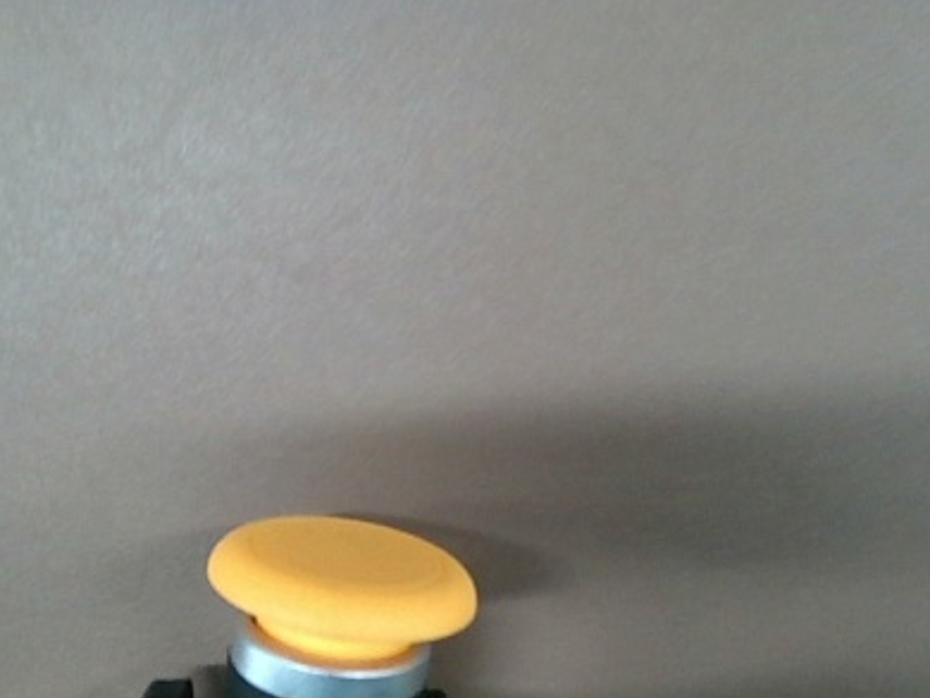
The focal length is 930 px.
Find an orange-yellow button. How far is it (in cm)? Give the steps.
Location: (346, 589)
Opposite edges: (215, 590), (473, 590)
Apparent size = 473 − 215 = 258 px
Actual size ≈ 3.8 cm
Distance from the camera = focal length × actual size / apparent size = 930 × 3.8 / 258 = 13.7 cm
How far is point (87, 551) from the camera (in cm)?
16.8
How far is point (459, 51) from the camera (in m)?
0.156
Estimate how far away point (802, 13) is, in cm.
15.1
